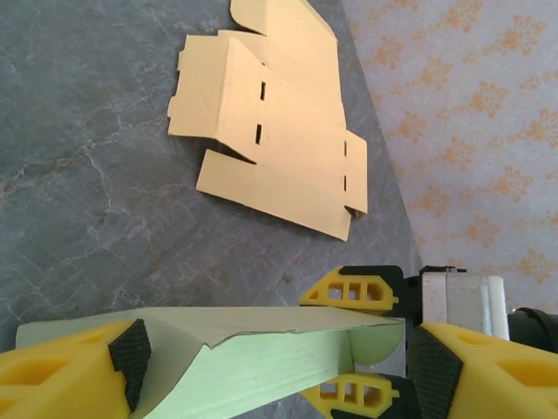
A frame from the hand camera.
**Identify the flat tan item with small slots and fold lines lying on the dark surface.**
It is an unfolded piece of cardboard, like a flattened box.

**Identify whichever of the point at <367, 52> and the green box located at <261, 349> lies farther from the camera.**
The point at <367, 52>.

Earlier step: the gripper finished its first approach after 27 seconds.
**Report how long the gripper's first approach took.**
The gripper's first approach took 27 seconds.

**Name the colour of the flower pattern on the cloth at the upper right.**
The flower pattern is pale orange.

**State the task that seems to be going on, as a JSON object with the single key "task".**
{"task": "folding or handling cardboard boxes with grippers"}

